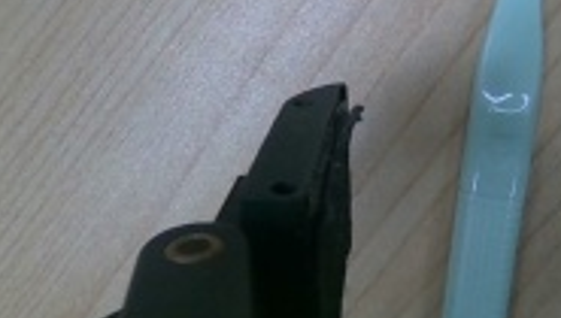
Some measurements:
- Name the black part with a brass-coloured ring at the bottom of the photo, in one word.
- Gripper
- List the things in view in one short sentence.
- A black gripper and a shiny light blue-green handle-like object are in view on a pale wood-grain surface.
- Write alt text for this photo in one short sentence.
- A dark gripper tip beside a glossy pale teal object over a light wood-grain surface.
- Now determine: the spot at (241, 252) or the point at pixel (507, 113), which is farther from the camera? Tell me briefly.
- Probably the point at pixel (507, 113).
- At what distance from the camera does the spot at (10, 195) appear? Tell me briefly.
- 0.155 meters.
